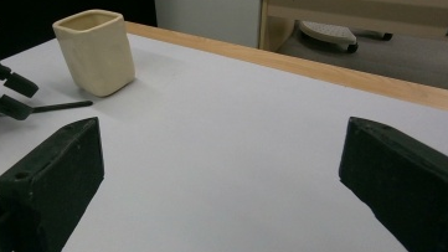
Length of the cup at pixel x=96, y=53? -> 133 mm
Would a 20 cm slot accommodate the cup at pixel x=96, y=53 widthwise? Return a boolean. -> True
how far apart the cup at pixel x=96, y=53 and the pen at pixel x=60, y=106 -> 101 mm
